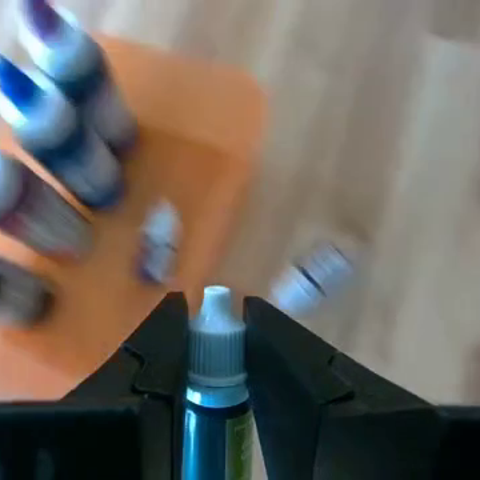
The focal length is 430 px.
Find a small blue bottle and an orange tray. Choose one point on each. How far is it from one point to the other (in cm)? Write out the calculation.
Small blue bottle: pixel (59, 140), depth ≈ 19.5 cm
Orange tray: pixel (196, 100), depth ≈ 28.4 cm
Gap in the image plane ≈ 8.0 cm
Depth gap = 28.4 - 19.5 = 8.9 cm
Straight-line distance = √(gap in the image plane² + depth gap²) = √(8.0² + 8.9²) = 12.0 cm
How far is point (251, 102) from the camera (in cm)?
27.7
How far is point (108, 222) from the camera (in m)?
0.270
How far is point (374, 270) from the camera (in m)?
0.236
